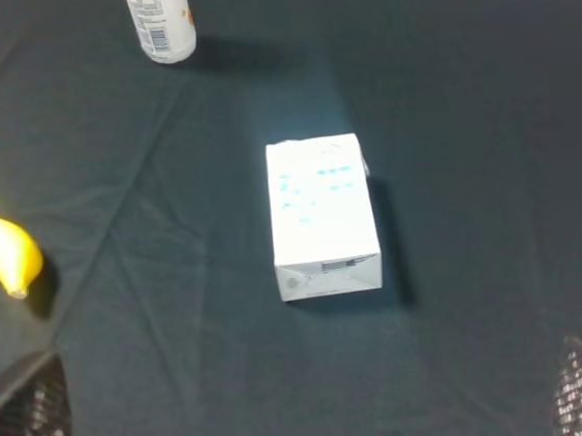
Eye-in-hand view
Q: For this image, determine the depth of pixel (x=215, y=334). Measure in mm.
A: I'd estimate 402 mm.
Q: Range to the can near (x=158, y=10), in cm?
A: Somewhere near 51.2 cm.
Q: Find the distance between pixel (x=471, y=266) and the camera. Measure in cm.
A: Roughly 42.4 cm.
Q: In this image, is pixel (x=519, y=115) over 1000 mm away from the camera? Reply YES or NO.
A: NO
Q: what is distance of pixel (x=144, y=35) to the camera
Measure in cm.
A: About 53.7 cm.
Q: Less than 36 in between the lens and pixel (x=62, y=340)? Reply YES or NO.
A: YES
